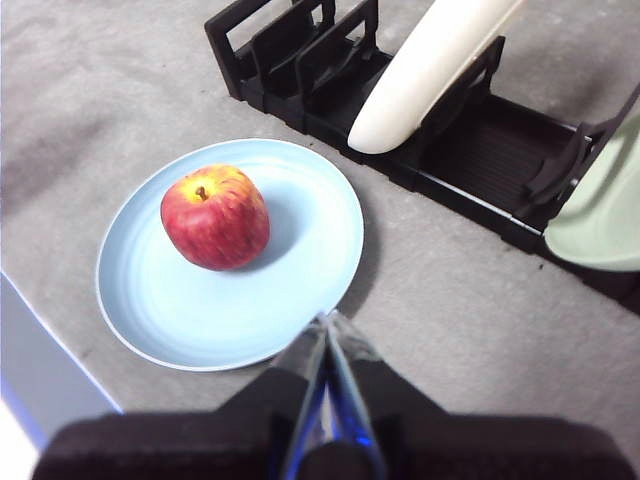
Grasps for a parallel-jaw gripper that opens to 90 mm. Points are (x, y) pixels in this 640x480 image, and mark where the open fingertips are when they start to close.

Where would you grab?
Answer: [[160, 252], [276, 191]]

